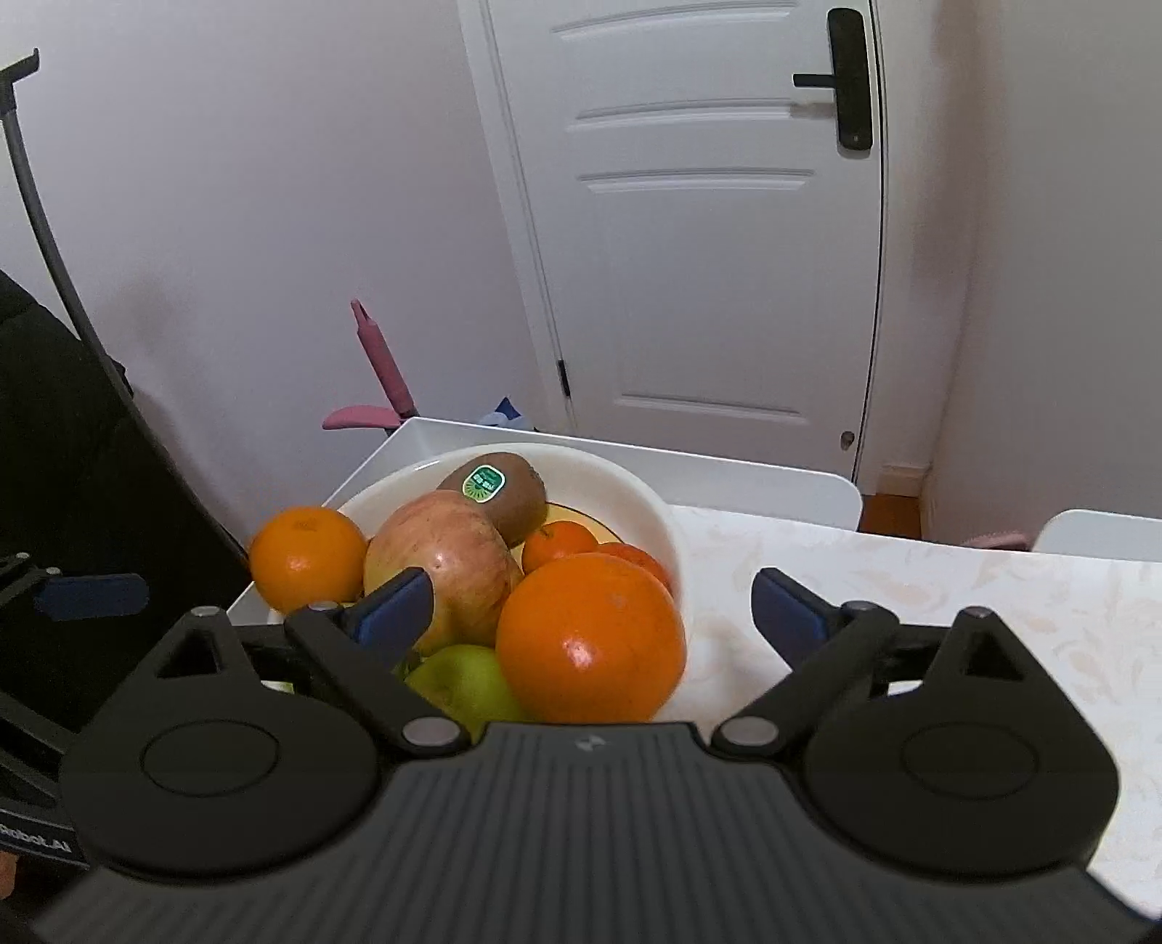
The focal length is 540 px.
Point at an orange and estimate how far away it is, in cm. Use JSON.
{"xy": [590, 640], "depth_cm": 15.0}
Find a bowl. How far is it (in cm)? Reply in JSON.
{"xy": [595, 486], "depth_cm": 28.3}
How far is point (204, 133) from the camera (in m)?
0.502
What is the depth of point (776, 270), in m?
1.031
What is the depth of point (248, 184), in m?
0.596
